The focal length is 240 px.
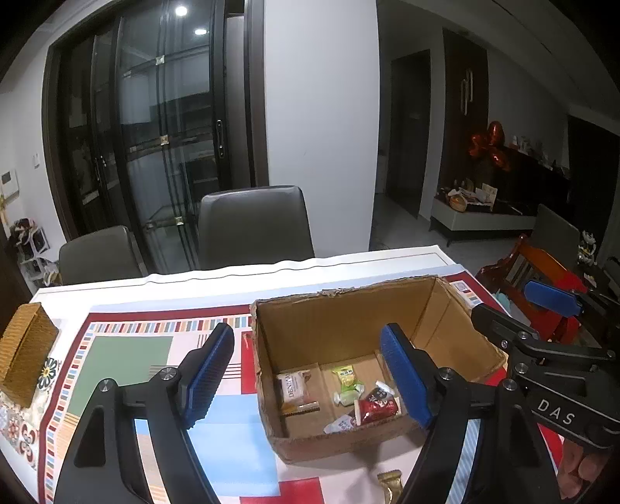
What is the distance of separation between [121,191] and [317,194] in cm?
126.8

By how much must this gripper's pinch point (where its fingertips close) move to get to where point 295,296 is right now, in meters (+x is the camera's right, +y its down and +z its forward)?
(-0.012, -0.001, 0.115)

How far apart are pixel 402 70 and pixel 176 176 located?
296.1 cm

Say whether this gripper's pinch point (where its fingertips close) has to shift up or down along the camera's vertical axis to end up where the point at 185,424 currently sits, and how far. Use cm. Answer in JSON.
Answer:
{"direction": "down", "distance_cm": 2.1}

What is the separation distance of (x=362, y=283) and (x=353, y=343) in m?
0.219

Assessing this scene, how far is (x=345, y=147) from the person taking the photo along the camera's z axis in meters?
1.122

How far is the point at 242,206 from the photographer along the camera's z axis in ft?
2.502

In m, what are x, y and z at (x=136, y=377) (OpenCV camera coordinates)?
(-0.286, 0.191, 0.292)

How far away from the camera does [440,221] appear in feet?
6.932

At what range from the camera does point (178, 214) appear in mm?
1287

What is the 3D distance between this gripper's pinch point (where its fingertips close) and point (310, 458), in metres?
0.187

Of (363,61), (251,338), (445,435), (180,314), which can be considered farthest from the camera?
(363,61)

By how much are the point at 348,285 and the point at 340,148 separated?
0.893 metres

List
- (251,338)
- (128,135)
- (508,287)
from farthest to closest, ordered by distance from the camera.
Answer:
(128,135)
(508,287)
(251,338)

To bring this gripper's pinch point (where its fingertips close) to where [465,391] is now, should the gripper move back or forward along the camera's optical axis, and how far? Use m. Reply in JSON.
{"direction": "back", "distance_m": 0.068}

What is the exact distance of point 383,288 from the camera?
0.859 ft

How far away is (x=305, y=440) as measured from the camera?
129mm

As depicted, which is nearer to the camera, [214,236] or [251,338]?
[251,338]

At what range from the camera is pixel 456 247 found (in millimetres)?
2058

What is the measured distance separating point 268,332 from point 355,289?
0.360 ft

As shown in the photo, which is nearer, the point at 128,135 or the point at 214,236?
the point at 214,236

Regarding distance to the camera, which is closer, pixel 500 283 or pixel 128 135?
pixel 500 283

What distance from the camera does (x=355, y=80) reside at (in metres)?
0.921

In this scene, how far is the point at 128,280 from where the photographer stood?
516 mm

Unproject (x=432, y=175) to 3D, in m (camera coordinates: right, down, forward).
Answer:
(1.340, -0.937, 2.179)

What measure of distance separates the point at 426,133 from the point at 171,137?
2440mm

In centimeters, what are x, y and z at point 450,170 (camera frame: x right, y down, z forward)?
(147.7, -96.1, 199.9)
